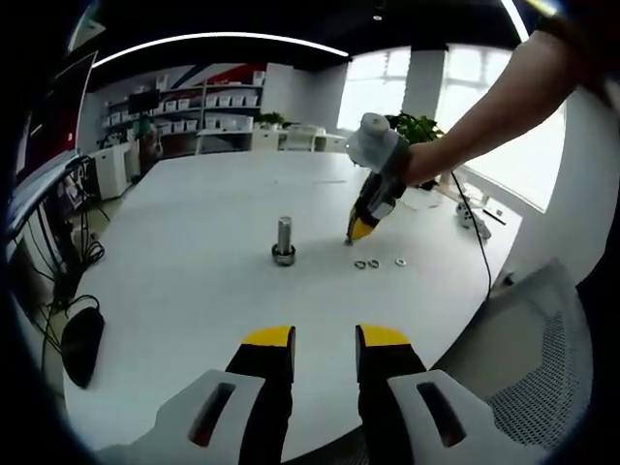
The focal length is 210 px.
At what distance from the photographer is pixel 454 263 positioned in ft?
1.20

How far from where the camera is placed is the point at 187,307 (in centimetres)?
19.5

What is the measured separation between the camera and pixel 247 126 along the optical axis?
2646 millimetres

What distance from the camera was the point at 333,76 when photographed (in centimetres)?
368.8

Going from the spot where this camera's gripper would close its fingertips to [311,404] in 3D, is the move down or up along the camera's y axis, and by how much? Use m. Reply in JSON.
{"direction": "down", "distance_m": 0.099}

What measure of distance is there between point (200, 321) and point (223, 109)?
5.17 metres

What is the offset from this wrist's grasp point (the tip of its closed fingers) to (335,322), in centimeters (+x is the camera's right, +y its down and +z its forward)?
(1.8, 5.0, 9.9)

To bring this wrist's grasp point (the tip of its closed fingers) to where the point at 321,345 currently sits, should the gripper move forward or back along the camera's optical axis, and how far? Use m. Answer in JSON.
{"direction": "forward", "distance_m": 0.070}

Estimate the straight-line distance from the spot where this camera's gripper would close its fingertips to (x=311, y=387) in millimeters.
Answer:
94

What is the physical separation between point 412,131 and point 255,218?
89.3 cm

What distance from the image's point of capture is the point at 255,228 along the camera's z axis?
0.37m

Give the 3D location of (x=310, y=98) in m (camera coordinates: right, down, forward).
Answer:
(-0.307, -3.572, 4.483)

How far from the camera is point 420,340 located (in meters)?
0.21

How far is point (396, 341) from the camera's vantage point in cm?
8.4

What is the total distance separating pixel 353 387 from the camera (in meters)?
0.15

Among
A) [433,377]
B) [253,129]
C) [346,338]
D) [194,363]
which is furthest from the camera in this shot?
[253,129]

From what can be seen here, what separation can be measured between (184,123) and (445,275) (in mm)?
5333

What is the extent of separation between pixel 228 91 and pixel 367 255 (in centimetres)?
527.3

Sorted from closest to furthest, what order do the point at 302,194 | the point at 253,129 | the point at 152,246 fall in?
the point at 152,246
the point at 302,194
the point at 253,129

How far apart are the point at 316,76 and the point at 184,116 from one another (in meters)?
3.44

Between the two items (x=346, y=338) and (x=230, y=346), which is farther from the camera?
(x=346, y=338)

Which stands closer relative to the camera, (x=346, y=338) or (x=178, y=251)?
(x=346, y=338)

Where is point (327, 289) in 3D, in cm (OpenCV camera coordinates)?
(0.8, 7.2, 26.8)

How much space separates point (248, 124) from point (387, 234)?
3.08 m

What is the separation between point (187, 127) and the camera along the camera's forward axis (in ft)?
11.51

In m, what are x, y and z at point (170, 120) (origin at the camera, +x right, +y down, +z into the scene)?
(-3.531, -2.665, 3.205)

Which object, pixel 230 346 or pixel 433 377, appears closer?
pixel 433 377
